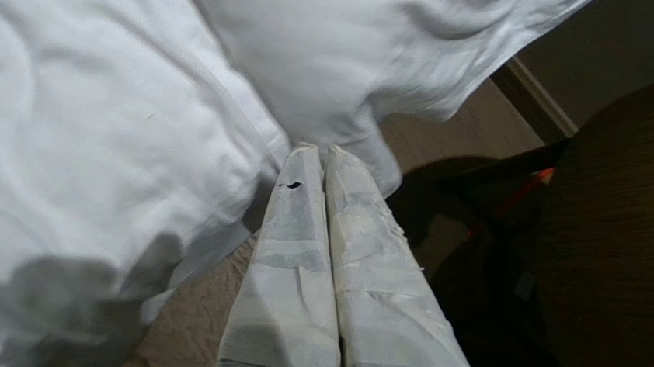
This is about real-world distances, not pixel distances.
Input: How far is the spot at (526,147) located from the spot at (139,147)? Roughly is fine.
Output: Approx. 100cm
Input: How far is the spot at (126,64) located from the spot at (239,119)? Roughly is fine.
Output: Approx. 7cm
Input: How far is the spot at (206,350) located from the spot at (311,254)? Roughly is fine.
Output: Approx. 79cm
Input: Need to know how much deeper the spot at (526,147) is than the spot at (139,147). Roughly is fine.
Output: Approx. 85cm
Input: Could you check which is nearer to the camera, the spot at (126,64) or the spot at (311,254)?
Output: The spot at (311,254)
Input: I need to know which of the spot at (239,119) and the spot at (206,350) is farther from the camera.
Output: The spot at (206,350)
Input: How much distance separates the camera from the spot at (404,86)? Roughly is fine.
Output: Approx. 30cm
